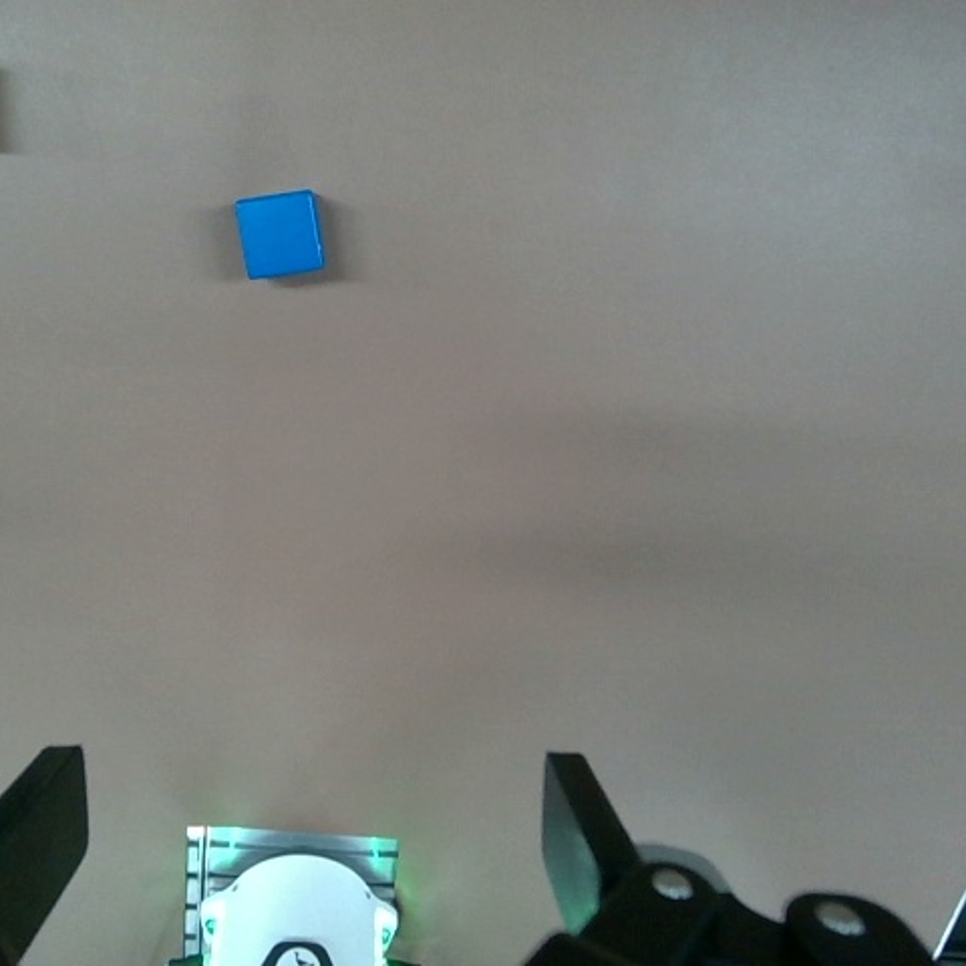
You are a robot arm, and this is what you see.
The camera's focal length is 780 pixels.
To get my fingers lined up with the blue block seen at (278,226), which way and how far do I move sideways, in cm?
Left by 4.8 centimetres

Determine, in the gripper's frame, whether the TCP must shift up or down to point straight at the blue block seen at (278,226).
Up

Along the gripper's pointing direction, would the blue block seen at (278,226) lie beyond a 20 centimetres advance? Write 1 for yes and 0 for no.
1

